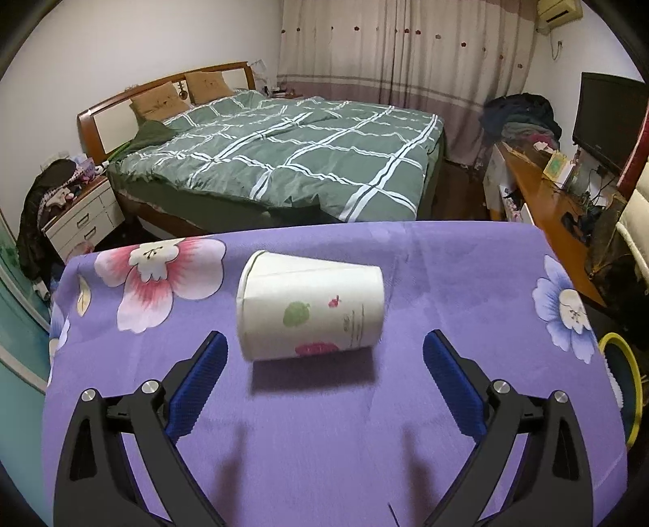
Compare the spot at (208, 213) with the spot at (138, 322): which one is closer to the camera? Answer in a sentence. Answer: Pretty sure it's the spot at (138, 322).
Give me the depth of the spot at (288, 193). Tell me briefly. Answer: Maybe 646 mm.
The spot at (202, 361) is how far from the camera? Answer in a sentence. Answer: It's about 83 mm away.
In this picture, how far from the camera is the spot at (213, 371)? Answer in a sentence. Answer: I'd estimate 90 mm.
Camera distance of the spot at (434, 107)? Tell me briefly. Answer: About 2077 mm from the camera.
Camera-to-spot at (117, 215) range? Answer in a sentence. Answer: I'd estimate 1280 mm.
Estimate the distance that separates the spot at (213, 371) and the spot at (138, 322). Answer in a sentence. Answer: My estimate is 150 mm.
